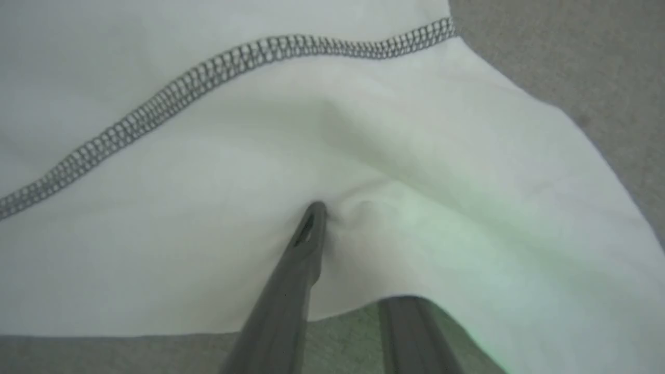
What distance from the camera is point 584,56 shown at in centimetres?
9.4

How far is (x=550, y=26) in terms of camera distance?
0.304 ft

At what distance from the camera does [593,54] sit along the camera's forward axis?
94 millimetres

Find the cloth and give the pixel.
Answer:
[208,181]

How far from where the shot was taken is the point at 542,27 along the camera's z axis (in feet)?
0.305
